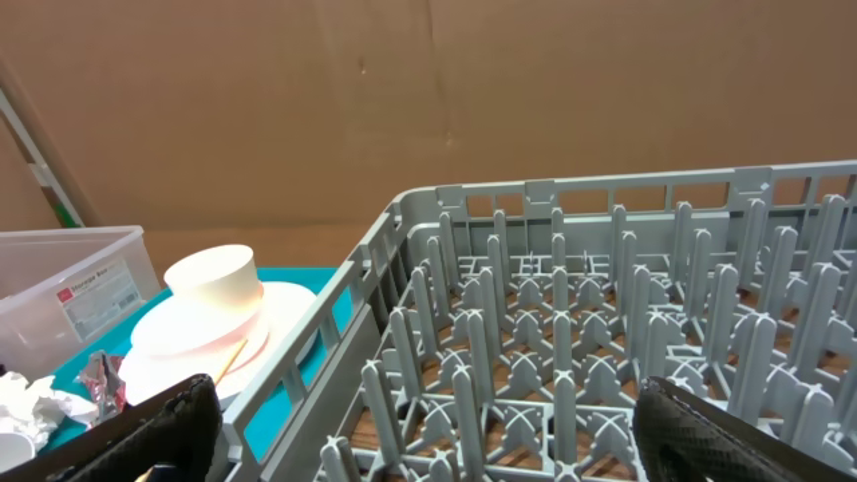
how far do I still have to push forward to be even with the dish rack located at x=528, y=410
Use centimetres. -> Counting only the direction the gripper points, the dish rack located at x=528, y=410 is ahead of the jaw tips by 14.4 cm.
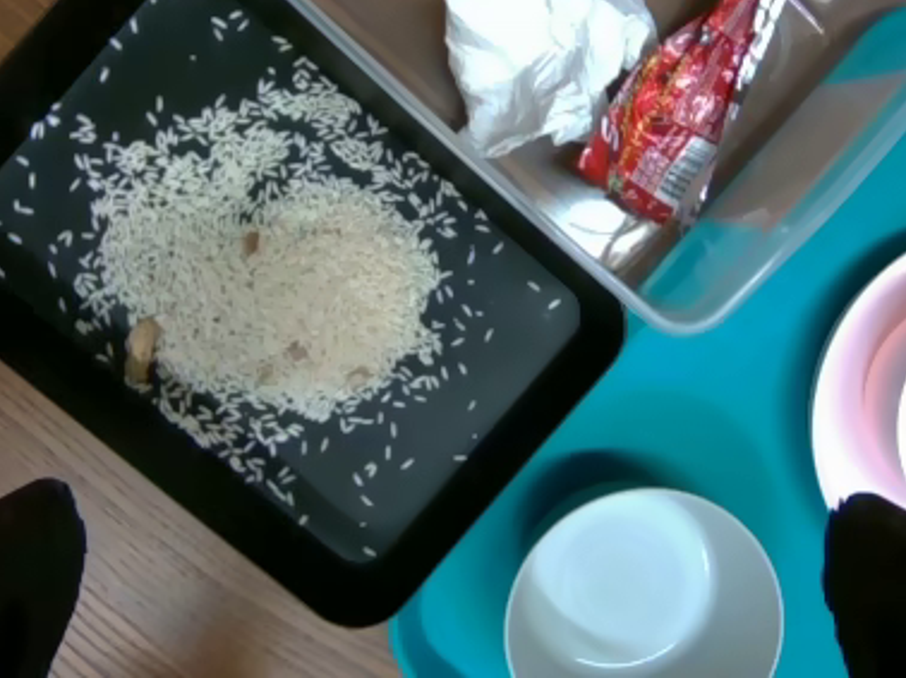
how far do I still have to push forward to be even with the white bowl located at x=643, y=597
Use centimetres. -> Counting only the direction the gripper points, the white bowl located at x=643, y=597 is ahead of the jaw tips by 18.9 cm.
